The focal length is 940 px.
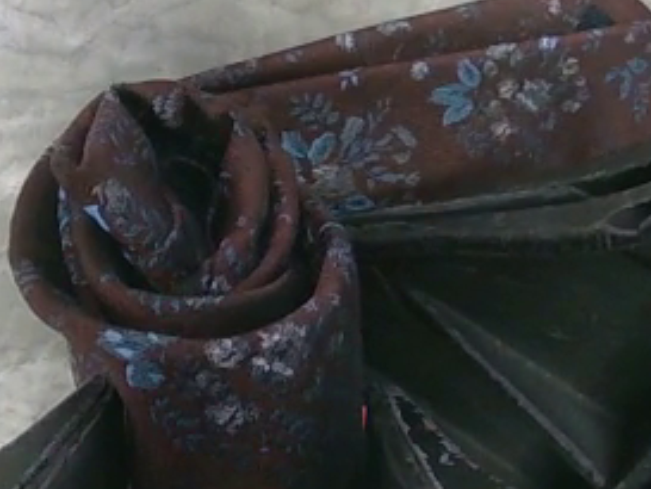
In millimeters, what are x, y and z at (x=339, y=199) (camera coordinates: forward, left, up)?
(167, -2, 8)

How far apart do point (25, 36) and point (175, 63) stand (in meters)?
0.028

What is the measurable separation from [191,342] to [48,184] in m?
0.042

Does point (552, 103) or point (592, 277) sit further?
point (552, 103)

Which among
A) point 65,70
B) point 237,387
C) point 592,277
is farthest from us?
point 65,70

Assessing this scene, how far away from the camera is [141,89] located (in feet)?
0.442

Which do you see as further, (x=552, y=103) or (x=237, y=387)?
(x=552, y=103)

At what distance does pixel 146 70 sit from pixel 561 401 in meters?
0.096

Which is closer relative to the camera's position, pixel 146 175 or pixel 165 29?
pixel 146 175

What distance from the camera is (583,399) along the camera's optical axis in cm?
15.3

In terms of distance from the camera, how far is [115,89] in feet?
0.440

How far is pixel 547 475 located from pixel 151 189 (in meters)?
0.084

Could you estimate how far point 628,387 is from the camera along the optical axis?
148mm

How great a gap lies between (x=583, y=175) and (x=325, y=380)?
0.074 metres

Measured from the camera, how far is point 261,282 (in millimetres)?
118

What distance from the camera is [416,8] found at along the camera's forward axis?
0.629 feet

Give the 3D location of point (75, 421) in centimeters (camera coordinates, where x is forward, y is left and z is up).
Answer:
(11.8, 3.2, -2.3)

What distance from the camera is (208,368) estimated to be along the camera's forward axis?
0.107 meters

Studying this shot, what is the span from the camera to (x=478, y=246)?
5.82 inches

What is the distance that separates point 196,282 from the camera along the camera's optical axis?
0.119 metres

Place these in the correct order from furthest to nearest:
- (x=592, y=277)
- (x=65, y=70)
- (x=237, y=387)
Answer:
(x=65, y=70) → (x=592, y=277) → (x=237, y=387)

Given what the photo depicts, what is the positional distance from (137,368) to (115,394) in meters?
0.024

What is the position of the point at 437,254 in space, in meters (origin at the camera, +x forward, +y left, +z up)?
(0.153, -0.018, -0.002)
